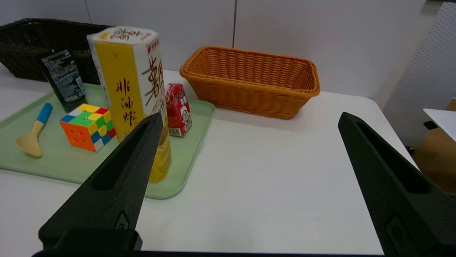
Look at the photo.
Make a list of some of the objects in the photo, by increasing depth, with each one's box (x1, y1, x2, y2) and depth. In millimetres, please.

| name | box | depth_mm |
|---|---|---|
| yellow and white box | [87, 26, 171, 183] | 222 |
| rubik's cube | [60, 104, 116, 152] | 365 |
| green tray | [0, 84, 215, 199] | 376 |
| blue and beige spoon | [16, 103, 53, 157] | 383 |
| red box | [166, 83, 192, 137] | 416 |
| black bottle | [39, 49, 87, 113] | 427 |
| brown wicker basket | [180, 46, 320, 119] | 523 |
| brown wicker basket | [0, 19, 109, 84] | 620 |

